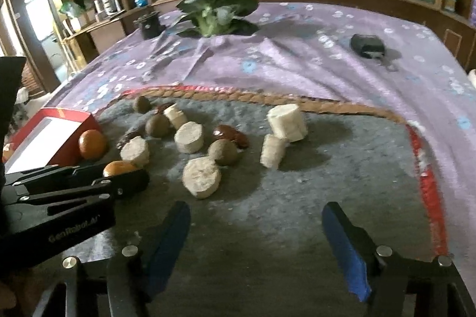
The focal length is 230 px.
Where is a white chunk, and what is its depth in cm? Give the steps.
Position in the image: (201, 175)
Endpoints: (190, 160), (212, 193)
Apparent size = sqrt((212 - 190)^2 + (193 - 160)^2) = 40 px
True size ≈ 3.1 cm
Depth = focal length * true size / apparent size = 230 * 3.1 / 40 = 17.8 cm
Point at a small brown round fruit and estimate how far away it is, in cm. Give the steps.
Position in the image: (222, 150)
Endpoints: (213, 142), (235, 162)
Apparent size = sqrt((235 - 213)^2 + (162 - 142)^2) = 30 px
True size ≈ 2.4 cm
Depth = focal length * true size / apparent size = 230 * 2.4 / 30 = 18.4 cm
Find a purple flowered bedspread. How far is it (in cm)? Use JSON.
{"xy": [299, 51], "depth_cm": 32.0}
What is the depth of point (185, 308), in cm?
11.4
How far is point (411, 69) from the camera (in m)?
0.267
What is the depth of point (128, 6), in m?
1.227
